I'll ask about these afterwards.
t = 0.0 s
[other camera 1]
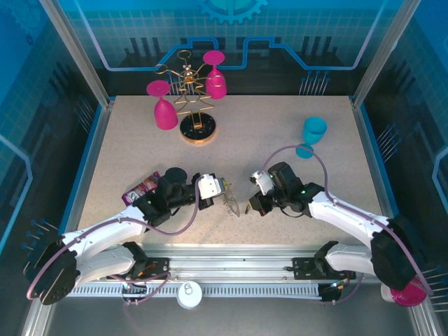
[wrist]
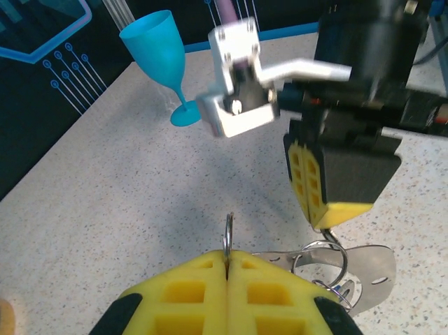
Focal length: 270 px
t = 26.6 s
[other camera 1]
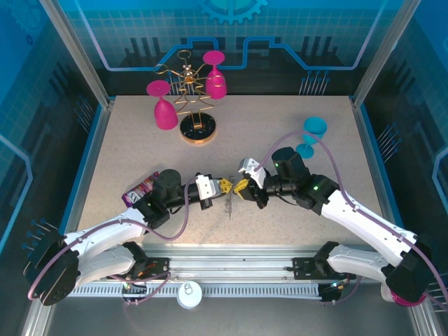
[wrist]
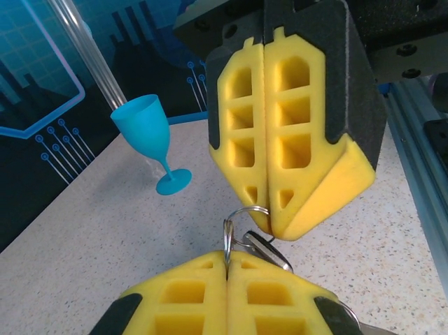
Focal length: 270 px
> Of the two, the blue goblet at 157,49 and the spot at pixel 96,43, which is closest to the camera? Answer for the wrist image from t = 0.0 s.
blue goblet at 157,49
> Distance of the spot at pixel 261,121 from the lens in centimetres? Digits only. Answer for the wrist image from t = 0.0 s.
14.3
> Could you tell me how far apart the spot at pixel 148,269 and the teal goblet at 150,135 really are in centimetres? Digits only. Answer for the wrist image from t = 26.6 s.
20.3
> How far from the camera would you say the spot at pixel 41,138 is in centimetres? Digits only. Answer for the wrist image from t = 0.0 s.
58.4
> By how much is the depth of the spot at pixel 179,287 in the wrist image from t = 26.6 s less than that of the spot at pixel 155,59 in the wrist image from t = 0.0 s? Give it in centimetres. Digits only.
32.1
